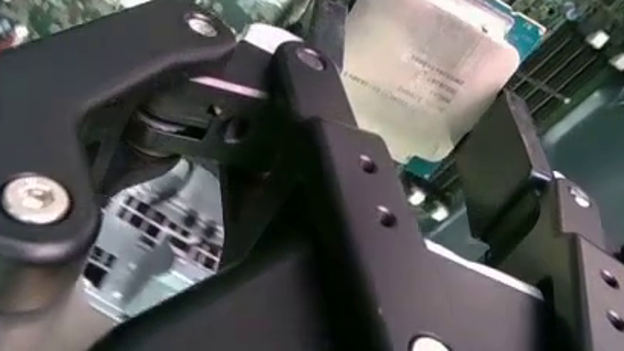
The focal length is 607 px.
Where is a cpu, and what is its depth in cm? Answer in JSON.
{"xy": [434, 55], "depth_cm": 15.0}
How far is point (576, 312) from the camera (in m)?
0.09
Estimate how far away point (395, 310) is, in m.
0.07
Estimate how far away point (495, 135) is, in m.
0.15
